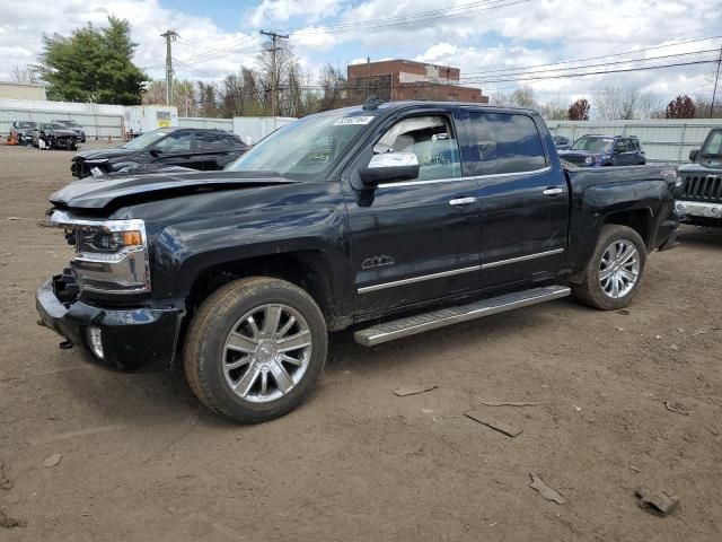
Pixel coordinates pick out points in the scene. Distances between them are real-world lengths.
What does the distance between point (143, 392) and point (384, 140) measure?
237 cm

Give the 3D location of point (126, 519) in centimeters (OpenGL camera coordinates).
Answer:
(-106, -113, -270)

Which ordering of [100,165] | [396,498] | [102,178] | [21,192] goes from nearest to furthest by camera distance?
[396,498]
[102,178]
[100,165]
[21,192]

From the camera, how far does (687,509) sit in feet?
9.07

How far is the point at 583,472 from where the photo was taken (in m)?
3.05

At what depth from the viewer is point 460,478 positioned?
3.01m

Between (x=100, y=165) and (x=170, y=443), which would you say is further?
(x=100, y=165)

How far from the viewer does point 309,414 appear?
3695 mm

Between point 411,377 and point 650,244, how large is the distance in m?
3.32

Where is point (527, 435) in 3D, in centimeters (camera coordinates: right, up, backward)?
(96, -95, -343)

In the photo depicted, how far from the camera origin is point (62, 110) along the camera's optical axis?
55.2 m

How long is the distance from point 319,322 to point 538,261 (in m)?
2.17

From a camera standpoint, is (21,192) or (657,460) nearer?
(657,460)

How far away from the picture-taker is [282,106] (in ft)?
204

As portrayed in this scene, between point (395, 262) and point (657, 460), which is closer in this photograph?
point (657, 460)

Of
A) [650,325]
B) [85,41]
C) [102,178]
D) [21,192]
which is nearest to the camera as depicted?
[102,178]

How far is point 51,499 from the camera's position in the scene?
9.32ft

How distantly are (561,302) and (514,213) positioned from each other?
1.82 m

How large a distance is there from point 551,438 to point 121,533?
7.50 feet

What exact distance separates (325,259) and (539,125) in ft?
8.37

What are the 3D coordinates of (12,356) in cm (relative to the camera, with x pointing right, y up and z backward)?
(-265, -65, -452)

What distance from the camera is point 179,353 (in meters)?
3.89

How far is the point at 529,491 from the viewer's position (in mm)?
2902
